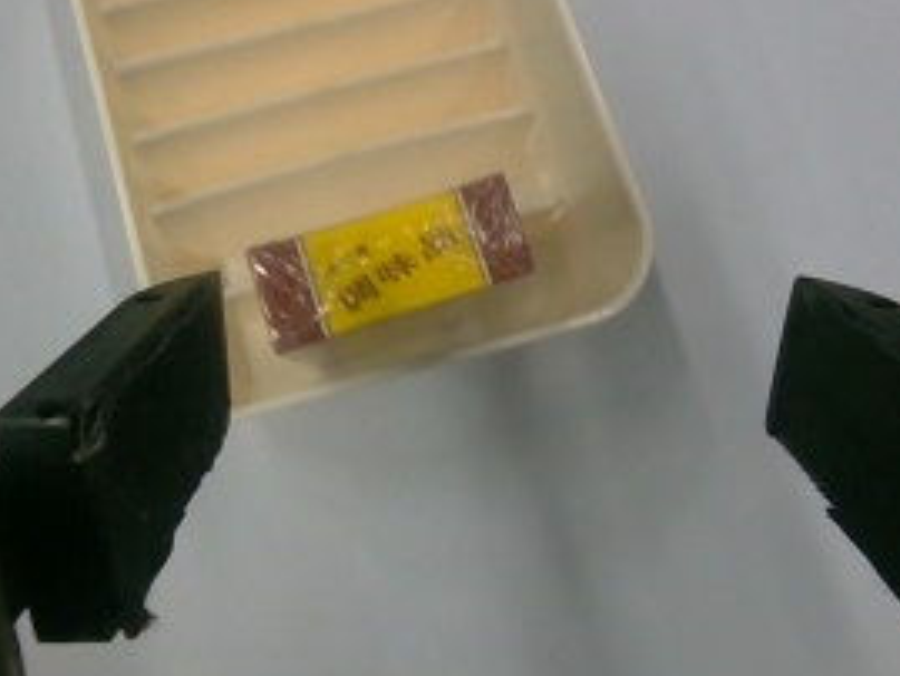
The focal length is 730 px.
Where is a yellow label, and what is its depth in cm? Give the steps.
Location: (396, 262)
Edge pixels: (315, 287), (471, 238)
Apparent size = √((471 - 315)² + (287 - 238)²) = 164 px
Real size ≈ 3.5 cm
Distance = focal length · real size / apparent size = 730 · 3.5 / 164 = 15.6 cm
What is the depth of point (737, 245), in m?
0.292
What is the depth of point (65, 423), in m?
0.062
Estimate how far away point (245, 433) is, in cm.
26.8
